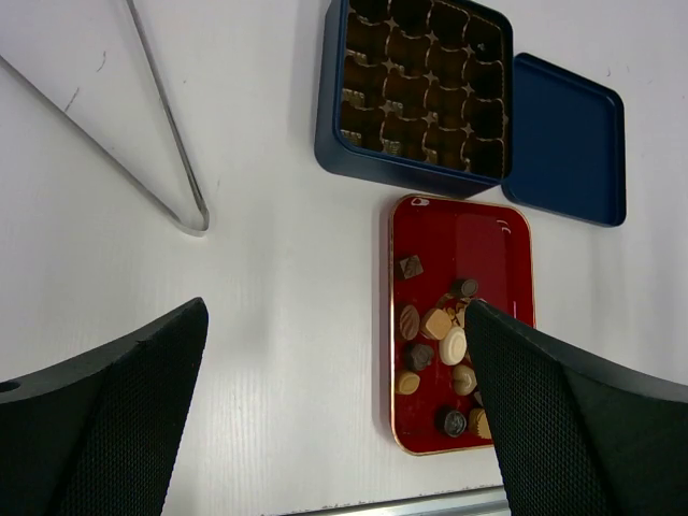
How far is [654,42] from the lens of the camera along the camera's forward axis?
60.1 centimetres

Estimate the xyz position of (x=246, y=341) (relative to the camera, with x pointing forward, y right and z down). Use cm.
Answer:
(35.1, -8.2, 6.7)

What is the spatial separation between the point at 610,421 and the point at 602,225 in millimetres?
520

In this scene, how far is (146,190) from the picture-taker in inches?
13.26

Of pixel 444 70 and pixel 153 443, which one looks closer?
pixel 153 443

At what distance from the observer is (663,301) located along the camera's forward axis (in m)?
0.539

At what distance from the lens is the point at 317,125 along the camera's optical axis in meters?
0.392

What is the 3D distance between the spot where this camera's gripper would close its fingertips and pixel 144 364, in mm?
66

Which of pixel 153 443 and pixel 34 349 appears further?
pixel 34 349

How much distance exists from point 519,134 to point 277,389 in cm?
38.6

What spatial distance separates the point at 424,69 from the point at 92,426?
1.319 feet

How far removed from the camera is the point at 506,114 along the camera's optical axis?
416 millimetres

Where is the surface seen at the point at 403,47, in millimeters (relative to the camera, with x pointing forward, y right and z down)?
(394, 55, -199)

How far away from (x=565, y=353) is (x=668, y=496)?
0.120ft

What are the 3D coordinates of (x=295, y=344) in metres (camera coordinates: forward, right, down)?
(0.365, -0.043, 0.073)

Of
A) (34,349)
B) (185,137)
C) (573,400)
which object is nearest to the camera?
(573,400)

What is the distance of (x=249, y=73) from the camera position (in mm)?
382

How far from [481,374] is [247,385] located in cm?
25.3

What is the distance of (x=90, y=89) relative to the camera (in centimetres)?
33.4

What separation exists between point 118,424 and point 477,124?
41.4 cm

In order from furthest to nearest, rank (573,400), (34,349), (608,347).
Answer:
(608,347)
(34,349)
(573,400)

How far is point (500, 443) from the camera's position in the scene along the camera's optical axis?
0.120 m

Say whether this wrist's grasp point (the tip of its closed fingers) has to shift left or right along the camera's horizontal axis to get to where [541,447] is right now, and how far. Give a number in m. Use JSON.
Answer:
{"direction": "right", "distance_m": 0.048}

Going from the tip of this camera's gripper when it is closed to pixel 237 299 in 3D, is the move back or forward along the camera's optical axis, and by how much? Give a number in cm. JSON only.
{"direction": "forward", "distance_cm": 20.4}

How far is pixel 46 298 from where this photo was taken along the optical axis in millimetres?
306

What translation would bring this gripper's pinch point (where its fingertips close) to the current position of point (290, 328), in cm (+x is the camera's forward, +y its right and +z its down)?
(21.6, -4.4, 4.1)

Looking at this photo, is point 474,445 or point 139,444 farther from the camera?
point 474,445
